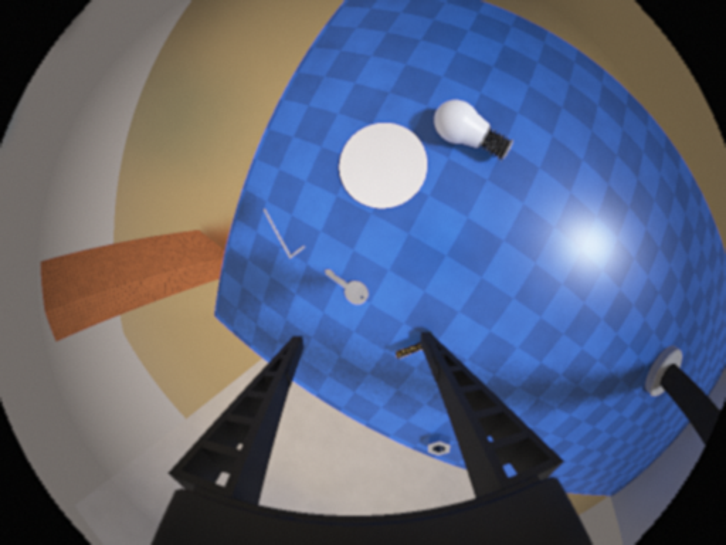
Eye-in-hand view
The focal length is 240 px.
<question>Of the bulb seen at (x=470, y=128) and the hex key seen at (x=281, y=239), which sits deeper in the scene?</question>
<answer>I'd go with the hex key.</answer>
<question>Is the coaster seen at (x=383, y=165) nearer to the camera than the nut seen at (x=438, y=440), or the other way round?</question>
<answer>The coaster sits closer.</answer>
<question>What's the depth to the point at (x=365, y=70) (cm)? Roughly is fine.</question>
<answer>I'd estimate 21 centimetres.</answer>
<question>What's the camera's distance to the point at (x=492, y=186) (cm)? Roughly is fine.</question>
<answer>Approximately 20 centimetres.</answer>
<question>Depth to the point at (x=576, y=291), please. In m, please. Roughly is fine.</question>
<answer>0.19 metres or so.</answer>
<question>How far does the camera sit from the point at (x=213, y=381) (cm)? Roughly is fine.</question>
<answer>It's roughly 205 centimetres from the lens.</answer>
